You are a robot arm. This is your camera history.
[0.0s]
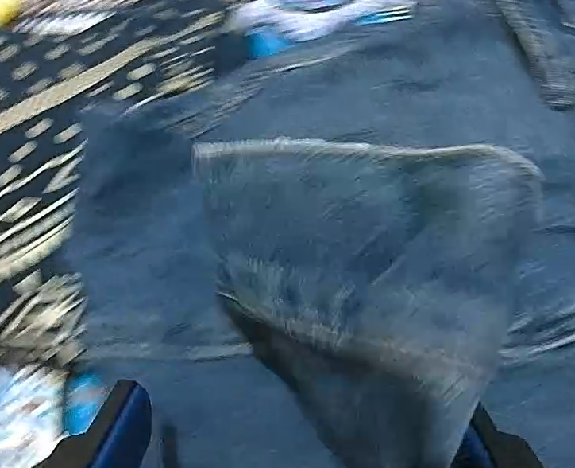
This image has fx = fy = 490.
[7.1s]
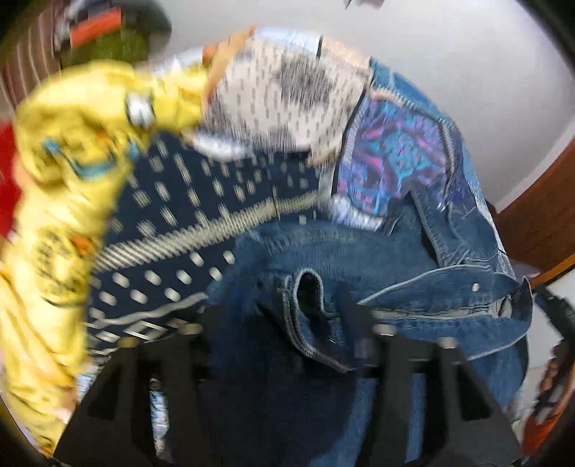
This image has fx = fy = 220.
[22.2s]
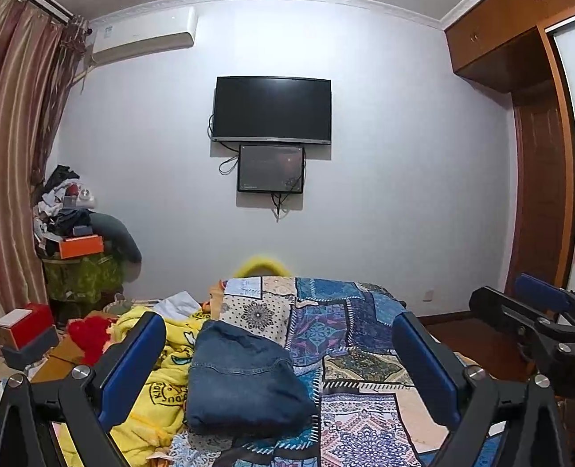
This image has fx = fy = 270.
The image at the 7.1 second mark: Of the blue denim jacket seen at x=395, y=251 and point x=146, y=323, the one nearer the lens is point x=146, y=323.
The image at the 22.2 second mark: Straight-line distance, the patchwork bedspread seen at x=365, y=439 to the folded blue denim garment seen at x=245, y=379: 0.260m.
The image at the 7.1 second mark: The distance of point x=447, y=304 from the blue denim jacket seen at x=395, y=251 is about 0.073m.
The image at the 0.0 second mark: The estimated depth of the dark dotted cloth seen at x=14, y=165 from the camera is 0.219m.
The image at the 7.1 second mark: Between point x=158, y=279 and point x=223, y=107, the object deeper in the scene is point x=223, y=107.
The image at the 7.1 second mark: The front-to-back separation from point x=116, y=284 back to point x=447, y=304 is 0.028m.
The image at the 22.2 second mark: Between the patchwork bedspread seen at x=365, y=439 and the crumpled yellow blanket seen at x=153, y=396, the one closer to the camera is the patchwork bedspread.
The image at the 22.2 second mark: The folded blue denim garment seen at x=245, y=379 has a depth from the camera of 0.472m.
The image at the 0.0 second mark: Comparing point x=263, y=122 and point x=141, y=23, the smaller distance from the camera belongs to point x=263, y=122.
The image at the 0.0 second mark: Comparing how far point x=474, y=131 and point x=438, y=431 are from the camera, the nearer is point x=438, y=431.
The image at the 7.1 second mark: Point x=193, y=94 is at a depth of 0.240m.
